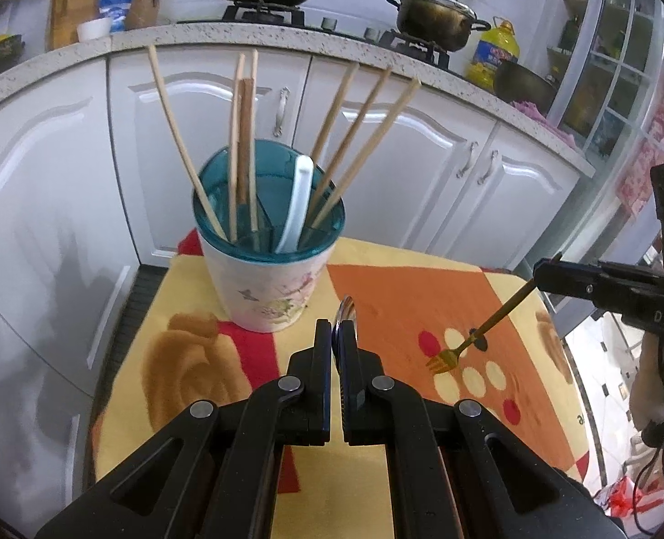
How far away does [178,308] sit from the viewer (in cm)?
25.4

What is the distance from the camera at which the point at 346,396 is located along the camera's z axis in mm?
77

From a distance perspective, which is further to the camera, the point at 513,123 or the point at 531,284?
the point at 513,123

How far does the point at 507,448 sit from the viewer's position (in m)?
0.050

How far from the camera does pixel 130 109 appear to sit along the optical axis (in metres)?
0.420

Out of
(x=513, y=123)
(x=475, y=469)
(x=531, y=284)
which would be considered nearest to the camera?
(x=475, y=469)

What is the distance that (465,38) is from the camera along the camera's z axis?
52.4 centimetres

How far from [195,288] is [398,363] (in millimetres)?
228

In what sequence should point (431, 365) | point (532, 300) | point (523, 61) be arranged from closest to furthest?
point (431, 365), point (532, 300), point (523, 61)

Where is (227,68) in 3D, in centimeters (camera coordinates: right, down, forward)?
(-19.8, -37.9, 40.4)

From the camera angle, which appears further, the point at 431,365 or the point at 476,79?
the point at 476,79

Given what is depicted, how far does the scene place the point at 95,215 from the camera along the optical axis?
47.3cm

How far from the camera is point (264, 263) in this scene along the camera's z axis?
0.176 meters

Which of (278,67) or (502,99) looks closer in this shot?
(278,67)

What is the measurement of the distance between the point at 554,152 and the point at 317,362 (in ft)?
2.831

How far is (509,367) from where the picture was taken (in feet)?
0.972

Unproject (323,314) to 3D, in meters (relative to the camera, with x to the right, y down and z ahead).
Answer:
(-0.009, 0.048, 0.295)

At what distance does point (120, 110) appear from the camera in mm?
414

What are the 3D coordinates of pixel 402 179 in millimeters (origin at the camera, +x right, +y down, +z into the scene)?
(167, -215, 632)

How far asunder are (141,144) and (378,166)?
0.557 m

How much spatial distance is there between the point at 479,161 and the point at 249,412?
0.723 m

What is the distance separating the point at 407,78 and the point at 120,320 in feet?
3.110

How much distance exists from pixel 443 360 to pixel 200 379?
0.812ft
